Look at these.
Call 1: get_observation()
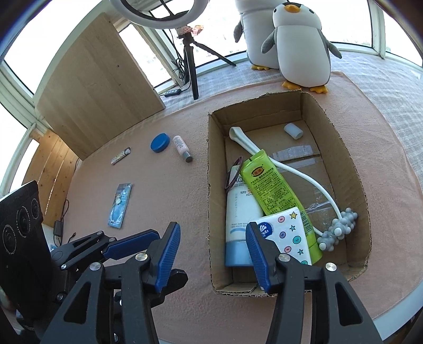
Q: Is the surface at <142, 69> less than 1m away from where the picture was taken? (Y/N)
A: Y
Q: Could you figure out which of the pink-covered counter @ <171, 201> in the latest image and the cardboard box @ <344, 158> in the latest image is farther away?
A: pink-covered counter
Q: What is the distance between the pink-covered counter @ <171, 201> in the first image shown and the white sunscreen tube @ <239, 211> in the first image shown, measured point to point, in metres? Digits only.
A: 0.140
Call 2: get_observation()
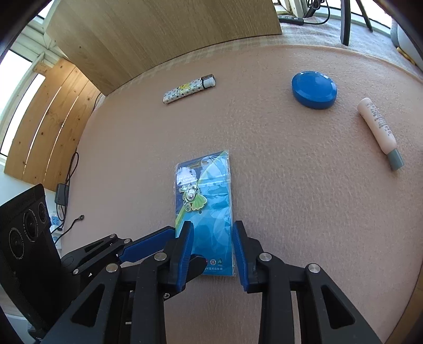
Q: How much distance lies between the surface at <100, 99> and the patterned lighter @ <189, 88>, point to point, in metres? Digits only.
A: 0.516
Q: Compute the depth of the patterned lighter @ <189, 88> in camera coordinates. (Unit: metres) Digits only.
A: 0.195
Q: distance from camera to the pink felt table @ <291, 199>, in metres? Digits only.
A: 0.120
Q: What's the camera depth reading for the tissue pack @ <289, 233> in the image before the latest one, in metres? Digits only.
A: 0.135
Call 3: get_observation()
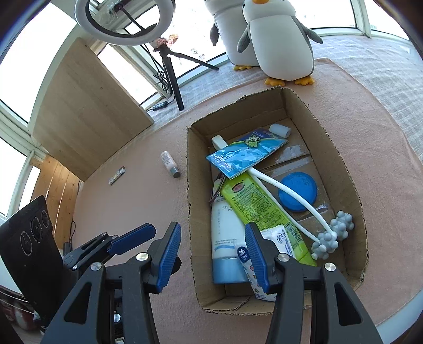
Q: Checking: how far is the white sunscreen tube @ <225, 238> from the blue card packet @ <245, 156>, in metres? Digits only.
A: 0.106
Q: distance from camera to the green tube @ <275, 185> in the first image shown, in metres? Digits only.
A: 0.185
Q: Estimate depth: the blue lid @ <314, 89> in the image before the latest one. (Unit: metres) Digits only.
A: 0.117
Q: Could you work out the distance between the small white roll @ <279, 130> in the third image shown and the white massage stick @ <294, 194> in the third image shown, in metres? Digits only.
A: 0.116
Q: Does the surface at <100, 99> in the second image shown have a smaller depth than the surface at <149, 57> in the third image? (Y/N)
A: N
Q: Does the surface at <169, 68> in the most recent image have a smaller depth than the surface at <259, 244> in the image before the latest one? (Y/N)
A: N
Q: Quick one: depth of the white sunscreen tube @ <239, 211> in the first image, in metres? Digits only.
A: 0.193
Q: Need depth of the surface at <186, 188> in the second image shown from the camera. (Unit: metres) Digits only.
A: 0.149
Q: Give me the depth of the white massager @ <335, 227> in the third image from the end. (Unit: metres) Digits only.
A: 0.120
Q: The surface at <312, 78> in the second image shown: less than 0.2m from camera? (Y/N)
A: Y
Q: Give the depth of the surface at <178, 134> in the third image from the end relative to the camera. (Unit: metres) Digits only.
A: 0.364
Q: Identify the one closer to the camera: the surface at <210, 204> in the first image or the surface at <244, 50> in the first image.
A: surface at <210, 204> in the first image
